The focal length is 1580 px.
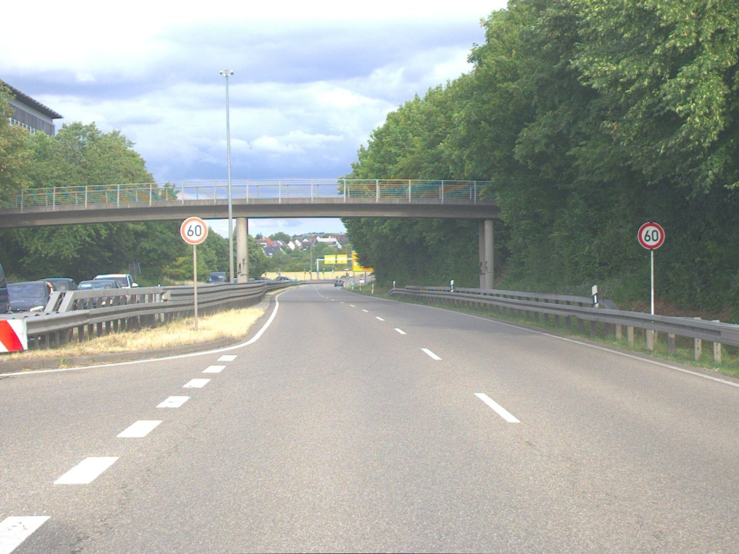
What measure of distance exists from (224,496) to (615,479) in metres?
2.96

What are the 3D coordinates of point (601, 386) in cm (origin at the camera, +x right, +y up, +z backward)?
(308, -144, -2104)

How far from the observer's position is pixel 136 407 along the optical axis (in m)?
17.2

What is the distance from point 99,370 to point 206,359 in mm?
3222

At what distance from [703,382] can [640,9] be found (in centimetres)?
826

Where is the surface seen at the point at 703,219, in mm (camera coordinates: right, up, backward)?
(9216, 1593, -43790)

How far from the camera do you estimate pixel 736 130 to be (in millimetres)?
28582

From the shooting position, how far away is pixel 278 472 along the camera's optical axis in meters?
11.7

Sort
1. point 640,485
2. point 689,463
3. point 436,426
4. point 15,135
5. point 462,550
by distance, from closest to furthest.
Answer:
1. point 462,550
2. point 640,485
3. point 689,463
4. point 436,426
5. point 15,135

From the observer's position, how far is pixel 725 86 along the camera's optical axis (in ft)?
86.6

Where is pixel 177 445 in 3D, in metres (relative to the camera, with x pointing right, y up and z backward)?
(-1.64, -1.43, -13.47)

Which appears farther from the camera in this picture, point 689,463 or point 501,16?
point 501,16

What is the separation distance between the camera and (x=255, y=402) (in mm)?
17887

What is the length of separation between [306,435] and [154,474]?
2.93m

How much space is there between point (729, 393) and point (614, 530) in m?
10.9

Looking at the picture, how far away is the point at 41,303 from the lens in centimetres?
2585

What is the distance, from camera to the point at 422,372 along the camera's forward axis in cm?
2332

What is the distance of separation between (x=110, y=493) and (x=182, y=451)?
2535 millimetres

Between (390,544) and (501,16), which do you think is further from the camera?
(501,16)

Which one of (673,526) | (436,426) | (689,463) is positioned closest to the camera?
(673,526)

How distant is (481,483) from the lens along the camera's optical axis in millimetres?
11396

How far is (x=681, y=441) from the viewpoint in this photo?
14.2 meters

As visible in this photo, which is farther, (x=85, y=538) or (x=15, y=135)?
(x=15, y=135)
